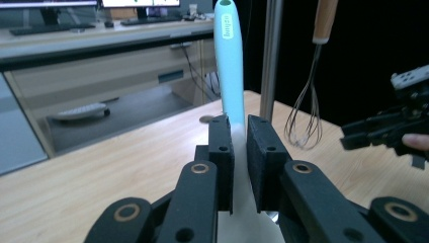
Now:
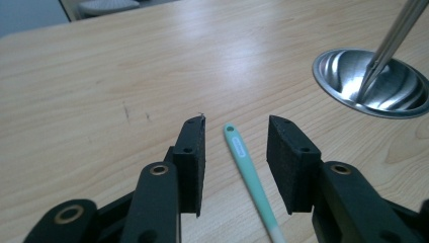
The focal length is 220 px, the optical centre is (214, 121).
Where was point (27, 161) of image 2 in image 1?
out of view
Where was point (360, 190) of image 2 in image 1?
on the gripper
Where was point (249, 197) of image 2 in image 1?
out of view
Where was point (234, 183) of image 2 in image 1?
out of view
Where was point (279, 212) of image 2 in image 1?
out of view
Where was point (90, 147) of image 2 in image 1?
out of view
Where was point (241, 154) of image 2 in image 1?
out of view
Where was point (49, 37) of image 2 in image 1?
[2, 188]
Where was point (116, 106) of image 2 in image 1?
out of view
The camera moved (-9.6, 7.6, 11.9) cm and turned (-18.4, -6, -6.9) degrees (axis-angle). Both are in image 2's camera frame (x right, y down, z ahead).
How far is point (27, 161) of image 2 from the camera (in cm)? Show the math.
Same point in image 1: out of view, so can't triangulate
Depth: about 21.2 cm
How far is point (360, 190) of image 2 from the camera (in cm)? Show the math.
Same point in image 1: it moves with the camera, so can't triangulate
Depth: about 5.8 cm
